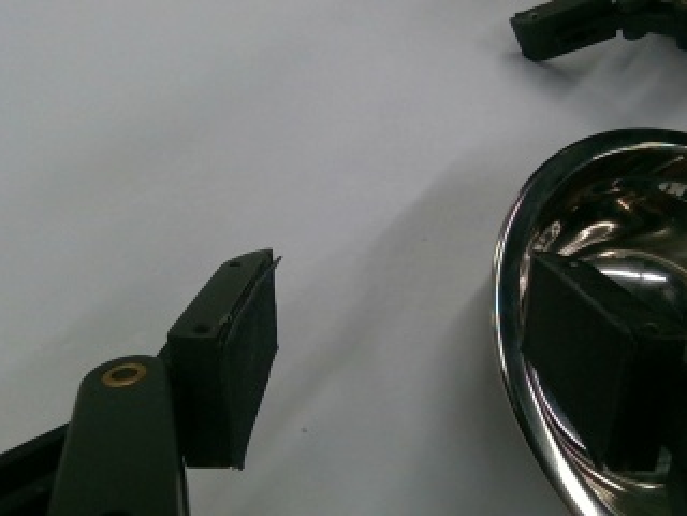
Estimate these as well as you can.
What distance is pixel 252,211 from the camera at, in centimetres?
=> Close to 17.0 centimetres.
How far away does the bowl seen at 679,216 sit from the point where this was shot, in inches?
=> The camera is 6.3 inches from the bowl seen at 679,216.
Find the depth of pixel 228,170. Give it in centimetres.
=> That's 17.5 centimetres.
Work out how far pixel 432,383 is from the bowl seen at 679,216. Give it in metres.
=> I get 0.105 metres.
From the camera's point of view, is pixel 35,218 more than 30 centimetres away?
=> Nope.
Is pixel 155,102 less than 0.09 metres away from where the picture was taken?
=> Nope.
